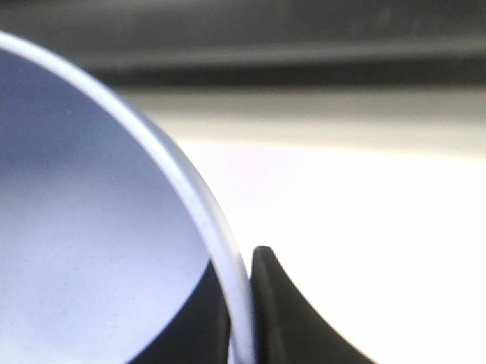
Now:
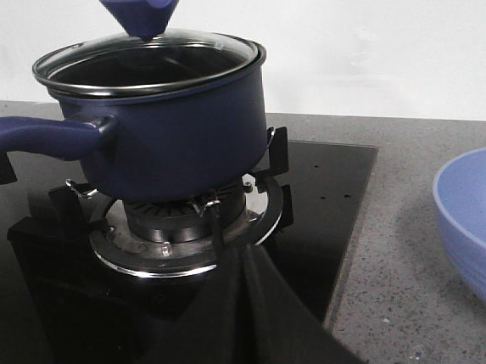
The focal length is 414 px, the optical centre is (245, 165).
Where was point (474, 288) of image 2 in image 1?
out of view
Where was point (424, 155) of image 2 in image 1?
out of view
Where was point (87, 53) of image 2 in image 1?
out of view
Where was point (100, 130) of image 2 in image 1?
out of view
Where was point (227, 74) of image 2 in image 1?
out of view
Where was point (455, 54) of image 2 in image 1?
out of view
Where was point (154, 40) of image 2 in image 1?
out of view
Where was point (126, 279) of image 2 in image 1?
out of view
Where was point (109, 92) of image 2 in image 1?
out of view
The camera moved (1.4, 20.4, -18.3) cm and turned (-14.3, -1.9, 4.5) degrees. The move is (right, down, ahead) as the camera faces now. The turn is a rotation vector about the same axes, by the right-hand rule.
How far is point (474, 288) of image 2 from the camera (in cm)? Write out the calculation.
Match in image 1: out of view, so can't triangulate
Depth ≈ 23.8 cm
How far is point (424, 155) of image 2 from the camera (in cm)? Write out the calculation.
Match in image 1: out of view, so can't triangulate
Depth ≈ 45.3 cm
